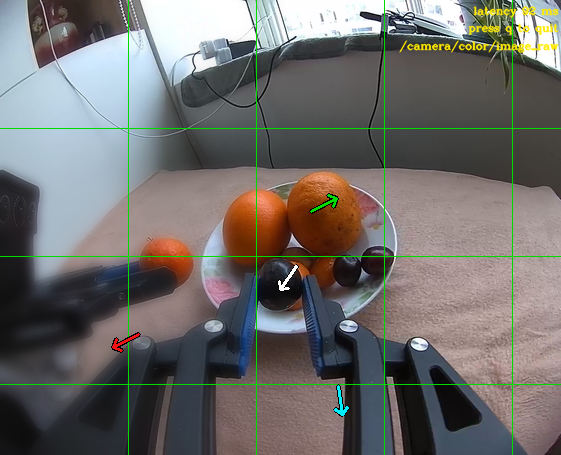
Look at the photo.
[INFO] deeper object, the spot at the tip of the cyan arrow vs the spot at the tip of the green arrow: spot at the tip of the green arrow
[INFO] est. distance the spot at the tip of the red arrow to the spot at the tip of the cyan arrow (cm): 23.9
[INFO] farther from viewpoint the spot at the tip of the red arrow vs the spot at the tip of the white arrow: spot at the tip of the red arrow
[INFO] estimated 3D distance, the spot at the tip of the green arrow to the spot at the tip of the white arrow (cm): 9.5
